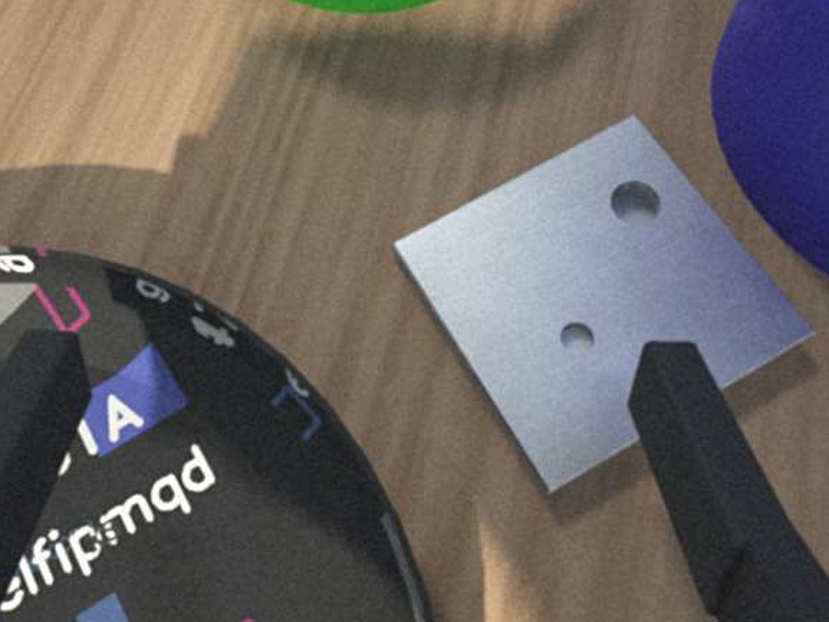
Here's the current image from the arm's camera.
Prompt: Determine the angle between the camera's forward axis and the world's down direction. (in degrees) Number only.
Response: 21

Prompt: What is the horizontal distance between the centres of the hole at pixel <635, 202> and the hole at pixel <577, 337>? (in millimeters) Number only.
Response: 34

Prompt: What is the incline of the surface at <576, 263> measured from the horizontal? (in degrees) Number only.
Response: 0

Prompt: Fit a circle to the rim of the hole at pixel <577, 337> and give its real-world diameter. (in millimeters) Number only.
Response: 7

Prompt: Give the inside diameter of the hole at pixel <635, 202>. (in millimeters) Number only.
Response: 11

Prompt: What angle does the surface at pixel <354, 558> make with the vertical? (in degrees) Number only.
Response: 53

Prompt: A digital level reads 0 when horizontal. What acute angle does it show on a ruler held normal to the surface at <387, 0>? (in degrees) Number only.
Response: 3

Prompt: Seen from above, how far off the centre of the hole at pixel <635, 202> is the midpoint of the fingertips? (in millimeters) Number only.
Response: 70

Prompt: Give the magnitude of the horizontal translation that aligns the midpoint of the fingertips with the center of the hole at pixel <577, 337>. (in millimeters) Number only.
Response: 43

